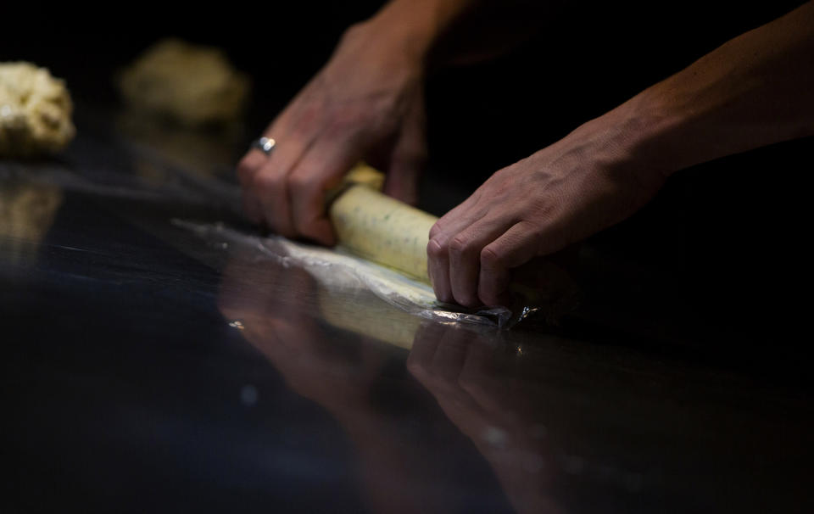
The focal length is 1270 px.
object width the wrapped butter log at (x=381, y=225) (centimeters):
3.6
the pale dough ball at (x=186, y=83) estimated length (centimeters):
11.6
